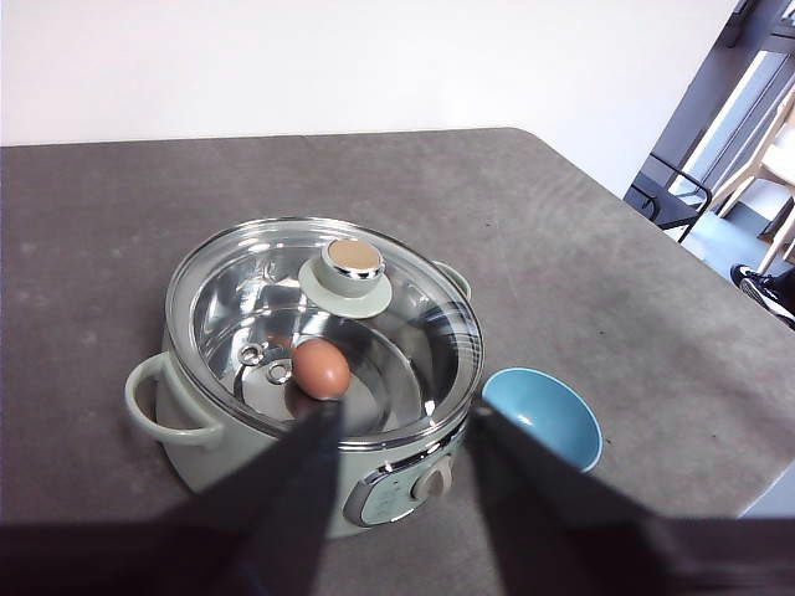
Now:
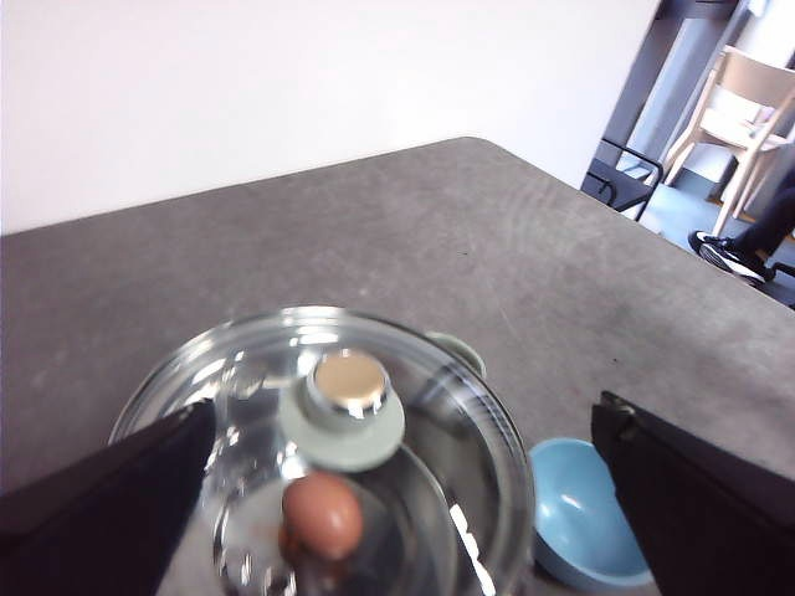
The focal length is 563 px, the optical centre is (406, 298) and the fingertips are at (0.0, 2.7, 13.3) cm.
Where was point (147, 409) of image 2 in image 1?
[209, 259]
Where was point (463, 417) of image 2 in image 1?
[440, 316]
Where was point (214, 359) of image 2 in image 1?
[261, 242]
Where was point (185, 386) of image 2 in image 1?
[239, 252]
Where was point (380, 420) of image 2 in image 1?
[372, 291]
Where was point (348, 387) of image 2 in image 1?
[352, 261]
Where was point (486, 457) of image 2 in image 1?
[451, 346]
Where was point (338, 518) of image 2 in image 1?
[332, 373]
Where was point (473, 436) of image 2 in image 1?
[445, 330]
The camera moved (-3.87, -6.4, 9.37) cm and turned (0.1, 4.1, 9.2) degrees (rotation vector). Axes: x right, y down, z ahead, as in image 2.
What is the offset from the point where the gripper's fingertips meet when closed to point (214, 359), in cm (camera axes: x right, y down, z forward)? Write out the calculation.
Same point in image 1: (261, 242)
Lens distortion: small
Corrected for the turn = (261, 242) rotated by (-0.1, -4.1, -9.2) degrees = (210, 269)
Disparity in y = 269 − 359 = -90 px
Pixels from centre = 269 − 298 = -29 px
Depth = (focal length × move down − pixels from centre × move ahead) / disparity = (563 × (-6.4) − (-29) × 9.37) / (-90) = (-3603.2 − (-271.73)) / (-90) = -3331.47 / (-90) = 37.0 cm
Right of the camera = (x − centre x) × depth / focal length = (214 − 406) × 37.0 / 563 = -12.6 cm
Down from the camera = (y − centre y) × depth / focal length = (359 − 298) × 37.0 / 563 = 4.0 cm
Offset = (right, down, depth) − fingertips = (-12.6, 4.0, 37.0) − (0.0, 2.7, 13.3) = (-12.6, 1.3, 23.7) cm
Would the fingertips close on that exact spot? no
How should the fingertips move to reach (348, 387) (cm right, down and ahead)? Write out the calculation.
Same point in image 1: (352, 261)
Lens distortion: small
Corrected for the turn = (352, 261) rotated by (-0.1, -4.1, -9.2) degrees = (306, 274)
Disparity in y = 274 − 387 = -113 px
Pixels from centre = 274 − 298 = -24 px
Depth = (focal length × move down − pixels from centre × move ahead) / disparity = (563 × (-6.4) − (-24) × 9.37) / (-113) = (-3603.2 − (-224.88)) / (-113) = -3378.32 / (-113) = 29.9 cm
Right of the camera = (x − centre x) × depth / focal length = (348 − 406) × 29.9 / 563 = -3.1 cm
Down from the camera = (y − centre y) × depth / focal length = (387 − 298) × 29.9 / 563 = 4.7 cm
Offset = (right, down, depth) − fingertips = (-3.1, 4.7, 29.9) − (0.0, 2.7, 13.3) = (-3.1, 2.0, 16.6) cm
Would the fingertips close on that exact spot? no
